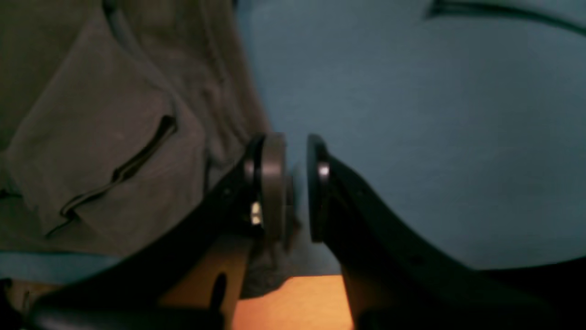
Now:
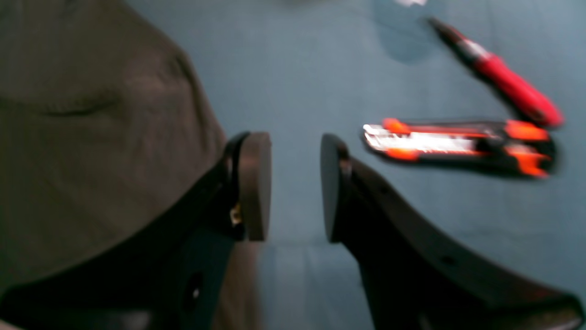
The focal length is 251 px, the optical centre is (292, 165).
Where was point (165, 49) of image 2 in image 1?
out of view
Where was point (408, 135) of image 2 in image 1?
out of view
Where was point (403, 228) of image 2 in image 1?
on the gripper
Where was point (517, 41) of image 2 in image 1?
out of view
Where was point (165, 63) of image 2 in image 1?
out of view
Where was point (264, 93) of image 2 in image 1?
out of view
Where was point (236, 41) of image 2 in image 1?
out of view
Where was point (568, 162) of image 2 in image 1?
out of view
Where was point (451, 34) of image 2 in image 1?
out of view
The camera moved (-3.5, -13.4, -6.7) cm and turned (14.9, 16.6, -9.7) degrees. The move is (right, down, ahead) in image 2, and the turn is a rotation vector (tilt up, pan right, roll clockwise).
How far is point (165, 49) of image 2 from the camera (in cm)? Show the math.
Match in image 1: out of view, so can't triangulate
Estimated depth ≈ 22.0 cm
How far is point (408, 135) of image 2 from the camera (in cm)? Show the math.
Match in image 1: out of view, so can't triangulate
Estimated depth ≈ 22.1 cm
